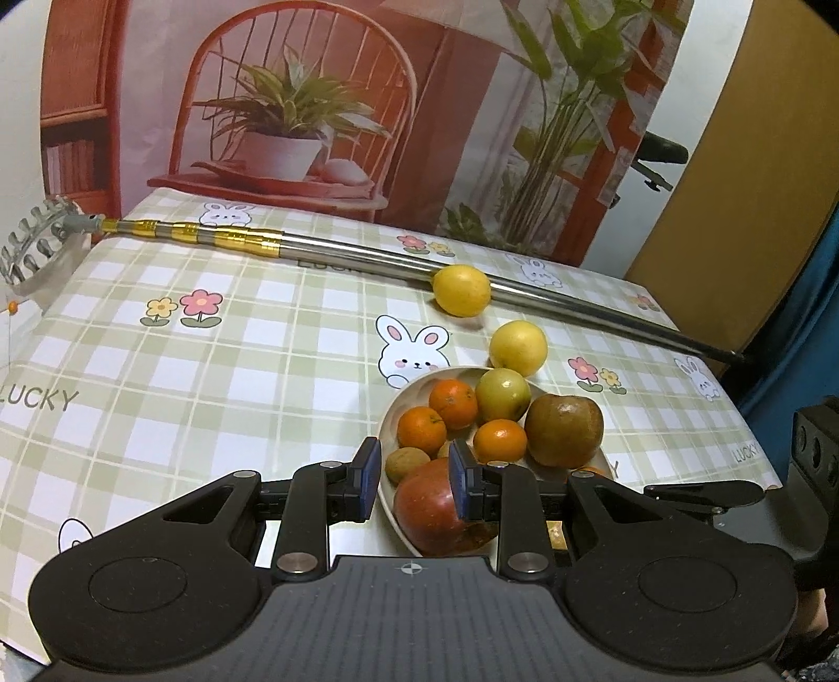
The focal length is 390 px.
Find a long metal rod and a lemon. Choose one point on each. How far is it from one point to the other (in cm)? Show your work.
Long metal rod: at (249, 240), depth ≈ 38.3 cm
Lemon: at (461, 287), depth ≈ 38.8 cm
Gap in the image plane ≈ 23.1 cm
Depth gap = 38.8 − 38.3 = 0.5 cm
Straight-line distance = √(gap in the image plane² + depth gap²) = √(23.1² + 0.5²) = 23.1 cm
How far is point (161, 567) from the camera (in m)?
0.051
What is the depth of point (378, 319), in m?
0.376
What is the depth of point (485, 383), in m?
0.295
